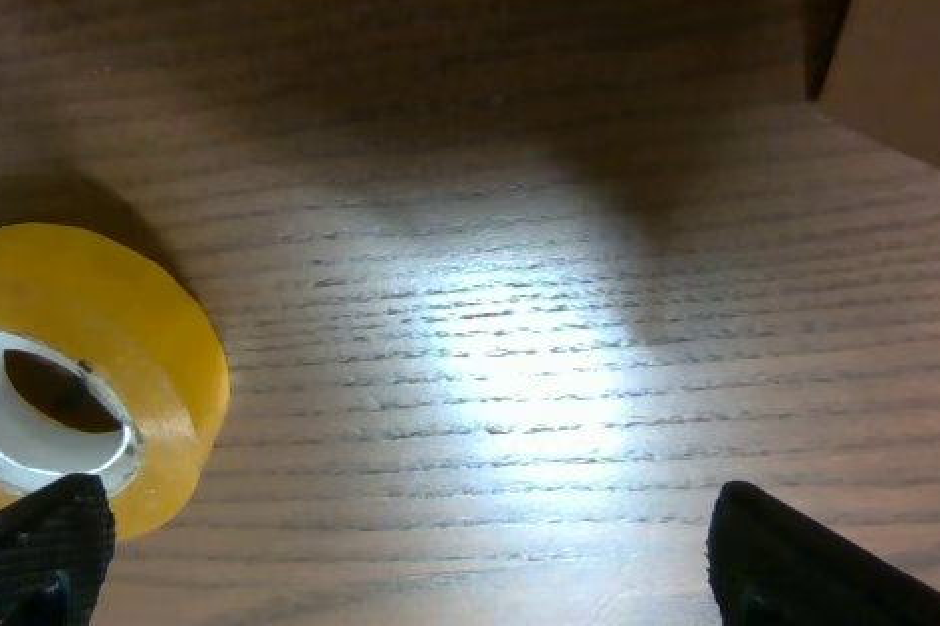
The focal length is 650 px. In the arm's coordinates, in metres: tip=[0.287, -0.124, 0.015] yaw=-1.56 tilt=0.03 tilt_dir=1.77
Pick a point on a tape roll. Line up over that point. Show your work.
Tape roll: at (74, 341)
Going straight down, the gripper lands at: (403, 401)
Offset right in the image ≈ -0.049 m
Offset up in the image ≈ 0.023 m
Image right, in the arm's axes = (cos(yaw), sin(yaw)) = (cos(-1.56), sin(-1.56)) = (0.011, -1.000)
Image up, in the arm's axes = (-sin(yaw), cos(yaw)) = (1.000, 0.011)
Move = offset right · image right + offset up · image up = -0.049 · (0.011, -1.000) + 0.023 · (1.000, 0.011) = (0.022, 0.049) m
Goal = tip + move = (0.287, -0.124) + (0.022, 0.049) = (0.309, -0.075) m
Length of the move = √(0.022² + 0.049²) = 0.054 m
Lined up to begin with (within 0.02 m)? 0.054 ≥ 0.02, so no
